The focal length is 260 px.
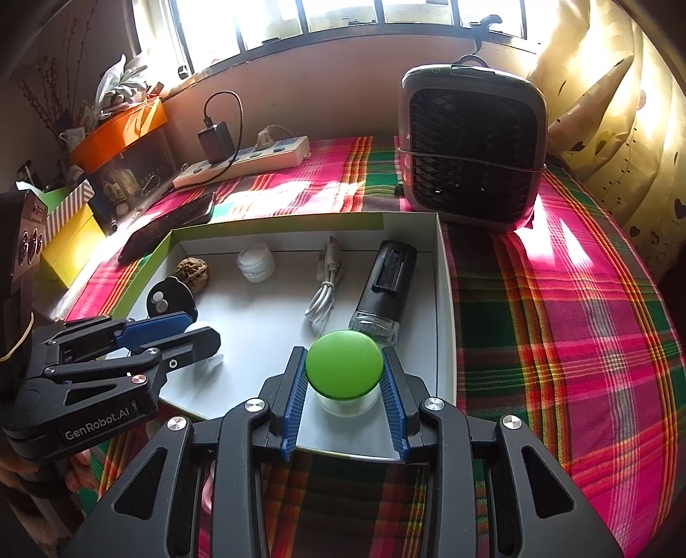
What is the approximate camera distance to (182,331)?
152 millimetres

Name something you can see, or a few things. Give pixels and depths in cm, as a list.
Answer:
- green lid (344, 369): 10.3 cm
- heater (471, 146): 14.8 cm

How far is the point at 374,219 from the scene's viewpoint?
6.92 inches

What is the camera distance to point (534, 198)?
0.500 ft

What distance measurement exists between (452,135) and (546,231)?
132 mm

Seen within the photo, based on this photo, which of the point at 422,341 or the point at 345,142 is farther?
the point at 345,142

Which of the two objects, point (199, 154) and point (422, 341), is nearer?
point (422, 341)

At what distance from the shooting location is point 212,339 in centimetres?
14.4

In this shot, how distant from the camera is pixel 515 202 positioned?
158 mm

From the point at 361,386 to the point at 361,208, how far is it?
0.18 metres

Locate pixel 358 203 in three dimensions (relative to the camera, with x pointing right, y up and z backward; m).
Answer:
(0.017, 0.082, -0.248)

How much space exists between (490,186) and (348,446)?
18.9cm

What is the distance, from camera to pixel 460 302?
157mm

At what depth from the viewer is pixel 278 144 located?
363 millimetres

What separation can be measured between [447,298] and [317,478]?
0.11m

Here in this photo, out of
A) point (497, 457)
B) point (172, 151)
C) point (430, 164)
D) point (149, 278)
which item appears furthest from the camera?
point (172, 151)

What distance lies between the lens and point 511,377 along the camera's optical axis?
0.385ft

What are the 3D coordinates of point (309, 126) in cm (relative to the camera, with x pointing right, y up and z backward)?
(-6.2, 31.4, -44.5)
